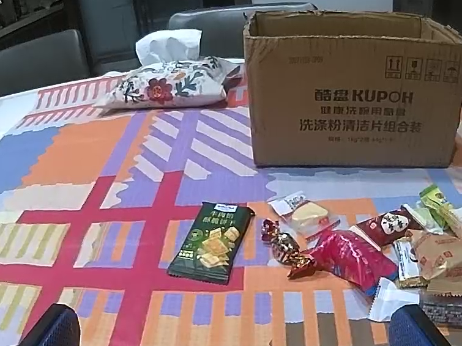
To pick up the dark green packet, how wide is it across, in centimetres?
4.7
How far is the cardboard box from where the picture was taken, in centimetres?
35.1
